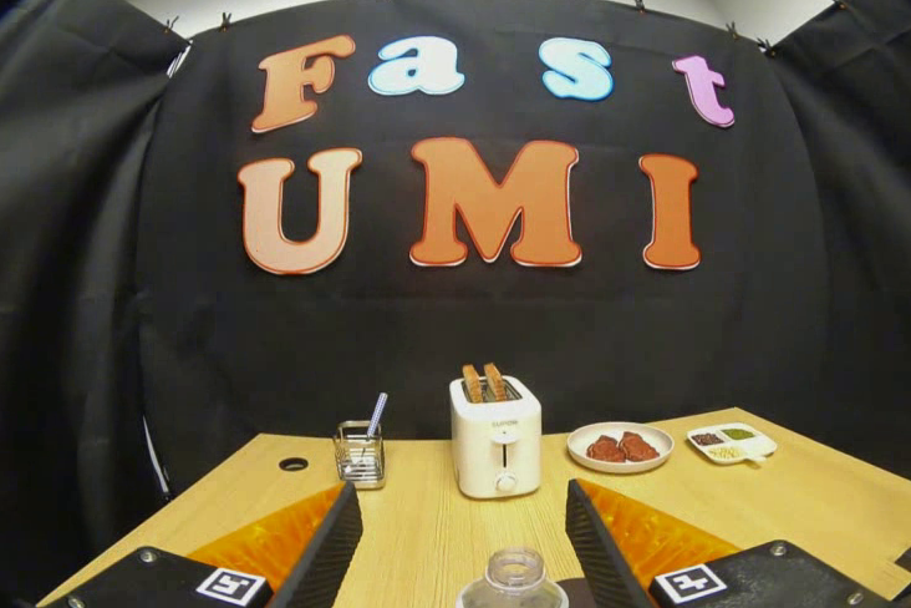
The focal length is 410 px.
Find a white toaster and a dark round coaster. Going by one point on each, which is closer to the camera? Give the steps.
White toaster: pixel (497, 430), depth ≈ 51.3 cm
Dark round coaster: pixel (574, 586), depth ≈ 31.0 cm
Comparison: 31.0 < 51.3
Answer: dark round coaster
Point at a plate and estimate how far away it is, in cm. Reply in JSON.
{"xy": [580, 440], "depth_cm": 67.9}
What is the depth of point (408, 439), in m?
0.806
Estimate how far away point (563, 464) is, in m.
0.625
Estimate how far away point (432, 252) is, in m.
0.794
